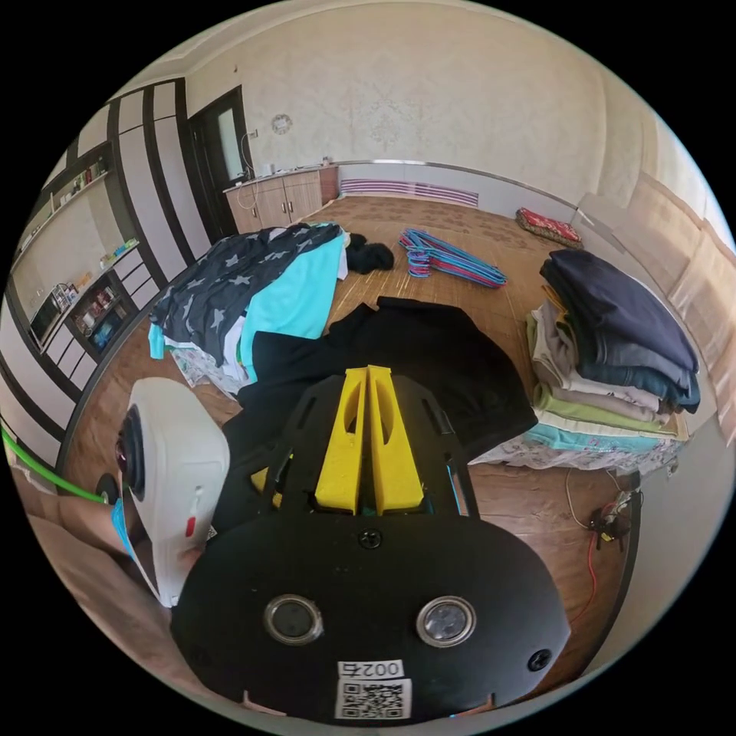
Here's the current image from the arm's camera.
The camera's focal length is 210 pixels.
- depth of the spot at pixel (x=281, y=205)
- 180 cm
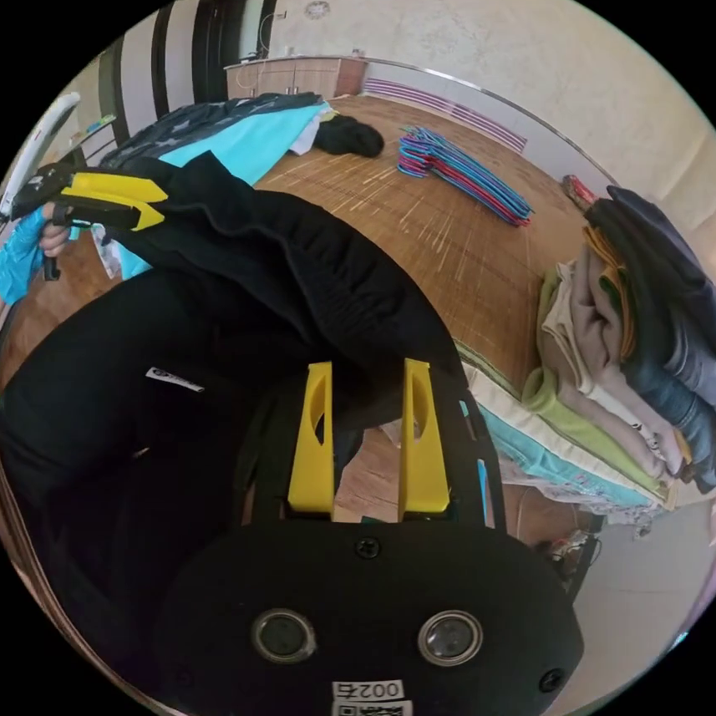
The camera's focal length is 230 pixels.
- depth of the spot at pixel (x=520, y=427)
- 28 cm
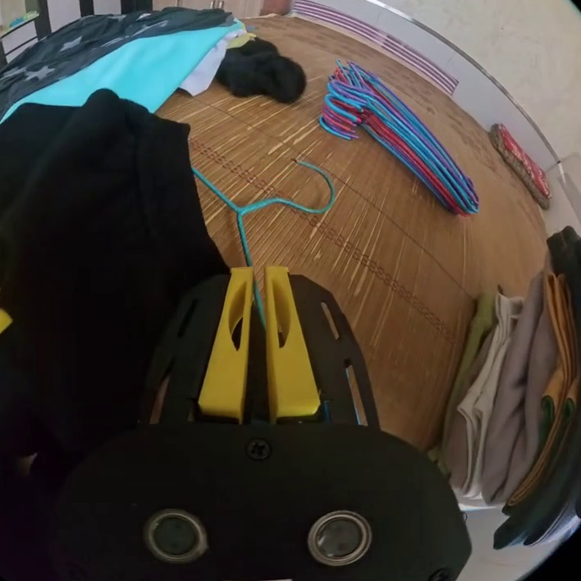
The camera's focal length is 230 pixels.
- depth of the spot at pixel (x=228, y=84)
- 33 cm
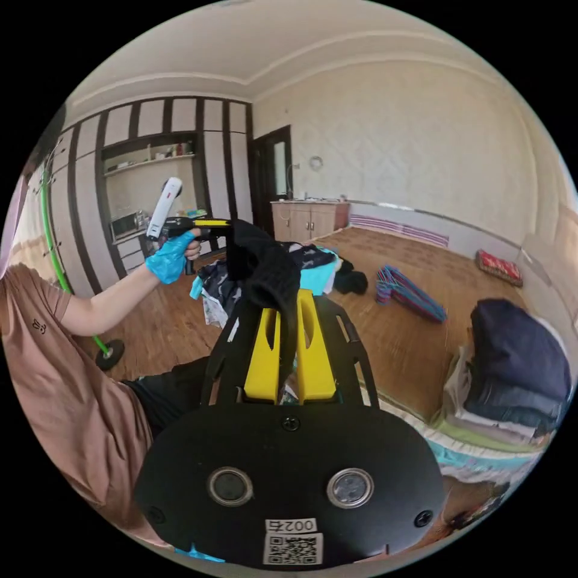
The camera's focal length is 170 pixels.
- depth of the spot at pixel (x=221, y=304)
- 81 cm
